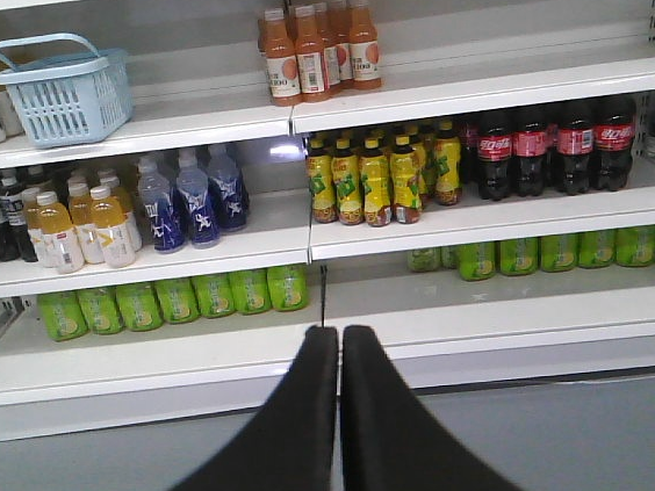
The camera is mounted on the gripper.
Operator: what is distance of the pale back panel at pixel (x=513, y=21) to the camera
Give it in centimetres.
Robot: 138.2 cm.
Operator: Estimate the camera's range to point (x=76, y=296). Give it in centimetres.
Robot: 150.5 cm.
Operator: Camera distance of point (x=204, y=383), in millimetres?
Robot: 1389 mm.
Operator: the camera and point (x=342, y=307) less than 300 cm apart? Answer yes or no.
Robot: Yes.
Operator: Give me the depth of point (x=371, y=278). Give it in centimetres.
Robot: 161.9 cm.
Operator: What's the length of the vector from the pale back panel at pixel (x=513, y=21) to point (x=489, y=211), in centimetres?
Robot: 48.1 cm.
